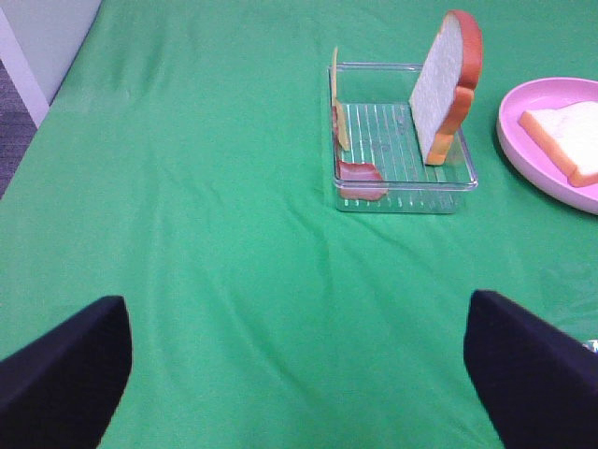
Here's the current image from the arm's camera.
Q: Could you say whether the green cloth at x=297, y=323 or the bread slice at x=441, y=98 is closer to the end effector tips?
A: the green cloth
